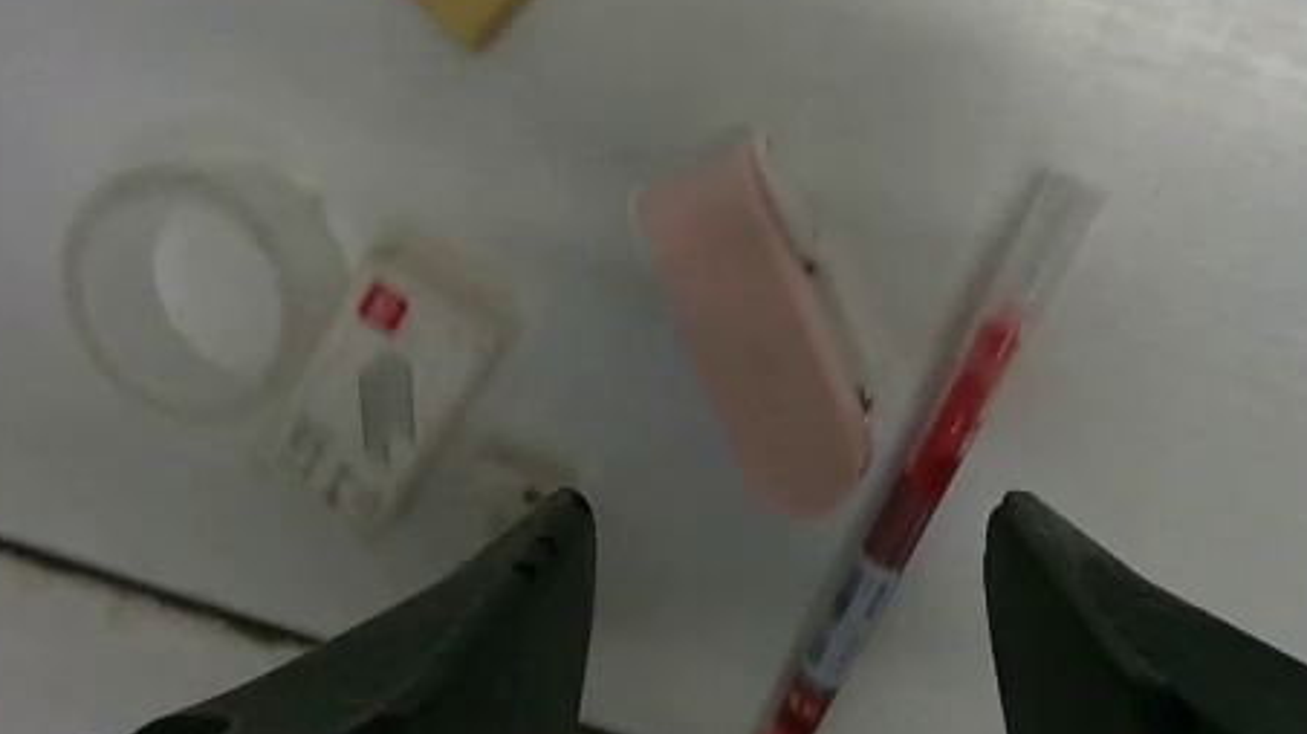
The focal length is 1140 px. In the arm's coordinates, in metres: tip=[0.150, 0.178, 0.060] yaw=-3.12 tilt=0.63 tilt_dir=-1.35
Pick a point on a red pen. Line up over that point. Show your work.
Red pen: at (1062, 206)
Going straight down, the gripper lands at: (824, 429)
Gap right in the image ≈ 0.040 m
Gap up in the image ≈ 0.032 m
Image right, in the arm's axes = (cos(yaw), sin(yaw)) = (cos(-3.12), sin(-3.12)) = (-1.000, -0.022)
Image up, in the arm's axes = (-sin(yaw), cos(yaw)) = (0.022, -1.000)
Move = gap right × image right + gap up × image up = 0.040 × (-1.000, -0.022) + 0.032 × (0.022, -1.000) = (-0.039, -0.033) m
New position = tip + move = (0.150, 0.178) + (-0.039, -0.033) = (0.111, 0.145) m
Distance to move = √((-0.039)² + (-0.033)²) = 0.051 m
Lined up before the move (within 0.02 m)? 0.051 ≥ 0.02, so no
